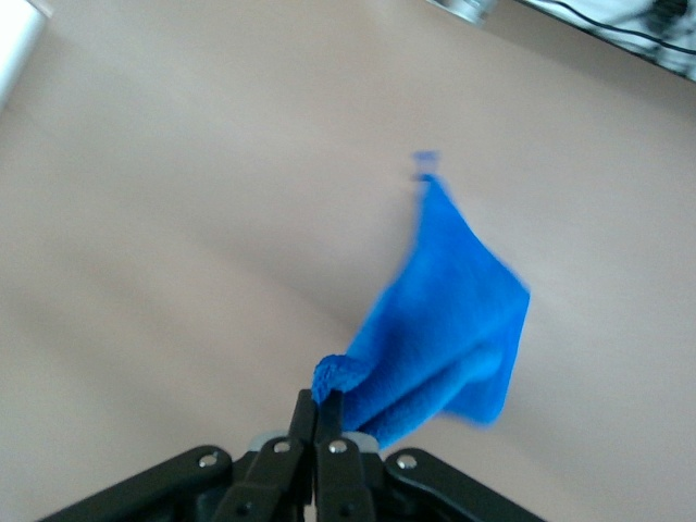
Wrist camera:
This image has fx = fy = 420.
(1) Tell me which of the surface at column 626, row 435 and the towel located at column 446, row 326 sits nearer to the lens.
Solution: towel located at column 446, row 326
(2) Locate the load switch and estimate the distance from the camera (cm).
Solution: no load switch in view
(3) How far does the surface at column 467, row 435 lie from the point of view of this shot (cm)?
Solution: 42.3
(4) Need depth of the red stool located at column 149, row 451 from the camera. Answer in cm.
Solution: not in the image
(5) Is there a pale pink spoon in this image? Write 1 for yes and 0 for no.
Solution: 0
